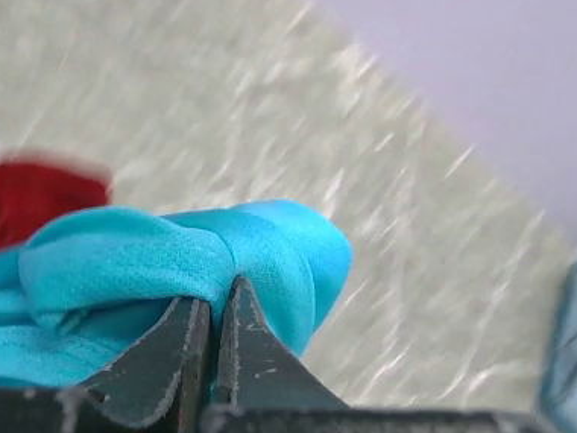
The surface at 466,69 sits 69.4cm from the camera.
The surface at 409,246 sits 68.6cm from the camera.
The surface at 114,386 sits 7.9cm from the camera.
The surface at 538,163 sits 77.0cm from the camera.
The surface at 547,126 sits 72.1cm from the camera.
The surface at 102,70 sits 52.0cm from the camera.
